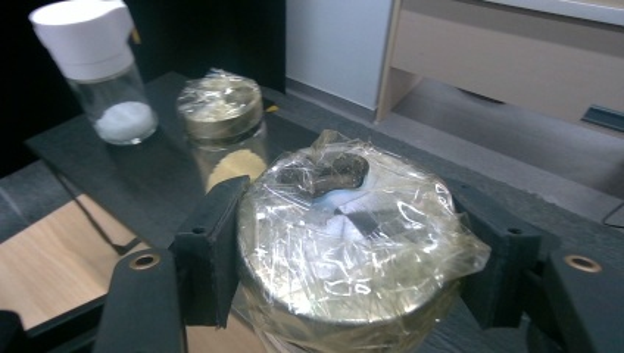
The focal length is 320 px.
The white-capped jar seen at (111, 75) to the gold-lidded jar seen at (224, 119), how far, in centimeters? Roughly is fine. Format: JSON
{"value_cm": 15}
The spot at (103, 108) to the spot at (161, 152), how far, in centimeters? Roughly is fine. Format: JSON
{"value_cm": 8}
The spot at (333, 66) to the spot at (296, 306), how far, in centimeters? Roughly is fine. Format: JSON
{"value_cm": 188}
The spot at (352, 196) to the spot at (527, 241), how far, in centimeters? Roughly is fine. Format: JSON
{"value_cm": 4}
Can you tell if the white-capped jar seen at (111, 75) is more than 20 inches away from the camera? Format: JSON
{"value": false}
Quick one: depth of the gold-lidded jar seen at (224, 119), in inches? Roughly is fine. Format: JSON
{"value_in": 8}
